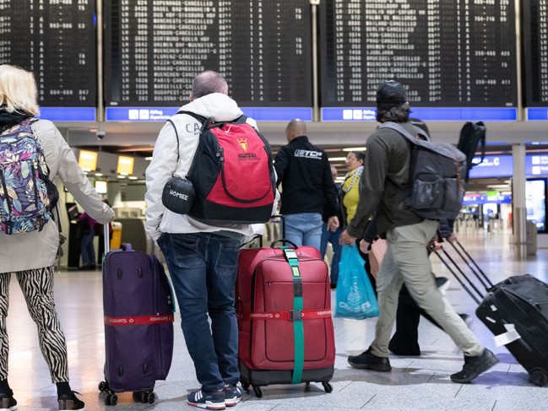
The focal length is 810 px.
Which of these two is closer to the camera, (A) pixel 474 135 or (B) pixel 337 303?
(A) pixel 474 135

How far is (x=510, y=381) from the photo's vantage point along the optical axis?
157 inches

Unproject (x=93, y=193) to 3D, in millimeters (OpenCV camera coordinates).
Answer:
(-761, -50, 3384)

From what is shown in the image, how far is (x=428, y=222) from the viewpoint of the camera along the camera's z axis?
3.97 meters

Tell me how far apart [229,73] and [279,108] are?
762 millimetres

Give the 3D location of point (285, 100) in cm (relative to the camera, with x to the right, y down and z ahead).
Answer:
(15, -130, 1000)

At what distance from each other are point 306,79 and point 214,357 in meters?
6.99

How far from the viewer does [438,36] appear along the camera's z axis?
33.4 feet

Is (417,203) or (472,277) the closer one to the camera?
(417,203)

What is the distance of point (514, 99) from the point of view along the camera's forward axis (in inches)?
413

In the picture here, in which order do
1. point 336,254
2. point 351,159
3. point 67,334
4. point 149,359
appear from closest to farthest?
point 149,359, point 67,334, point 351,159, point 336,254

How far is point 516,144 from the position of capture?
13.2m

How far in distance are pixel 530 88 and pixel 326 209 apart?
501 cm

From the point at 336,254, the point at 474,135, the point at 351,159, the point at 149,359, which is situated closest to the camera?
the point at 149,359

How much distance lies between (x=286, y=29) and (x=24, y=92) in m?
6.93

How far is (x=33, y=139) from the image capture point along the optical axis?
3.18 metres

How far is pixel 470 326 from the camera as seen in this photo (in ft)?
19.1

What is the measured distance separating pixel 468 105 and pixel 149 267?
7743 millimetres

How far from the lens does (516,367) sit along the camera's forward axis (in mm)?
4366

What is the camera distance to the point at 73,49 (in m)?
9.68

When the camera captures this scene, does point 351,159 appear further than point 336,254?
No

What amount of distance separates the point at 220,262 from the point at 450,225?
4.10ft

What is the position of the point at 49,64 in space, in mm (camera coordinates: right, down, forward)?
(-2715, -1705, 9668)
